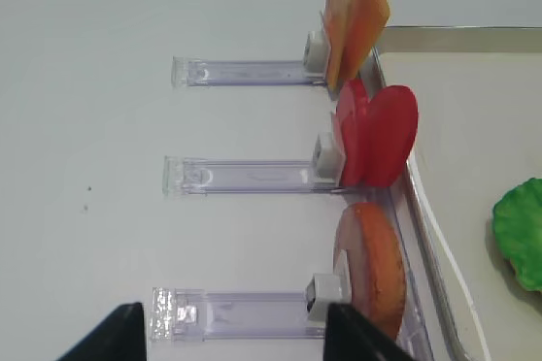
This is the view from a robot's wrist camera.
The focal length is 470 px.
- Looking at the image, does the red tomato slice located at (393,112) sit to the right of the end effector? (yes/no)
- yes
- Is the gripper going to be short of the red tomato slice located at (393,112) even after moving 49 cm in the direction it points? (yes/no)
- no
